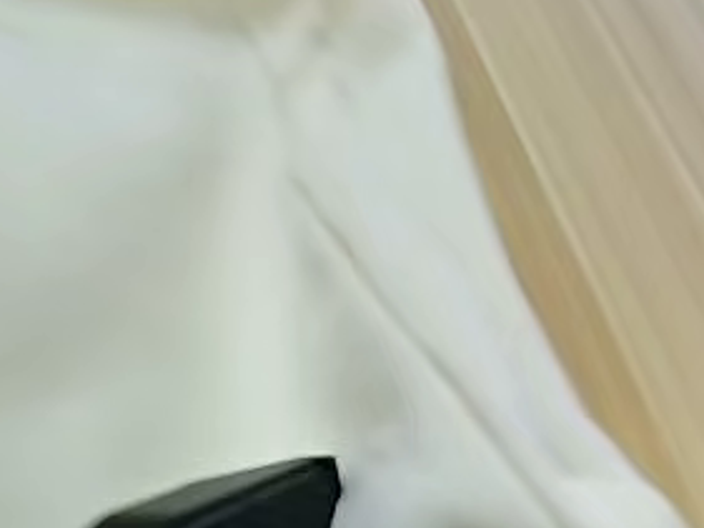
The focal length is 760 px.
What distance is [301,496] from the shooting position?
90 millimetres

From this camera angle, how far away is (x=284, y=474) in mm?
90

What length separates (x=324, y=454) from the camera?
4.00 inches

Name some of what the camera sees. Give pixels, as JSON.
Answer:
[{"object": "cloth", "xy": [11, 228]}]

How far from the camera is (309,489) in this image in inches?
3.65
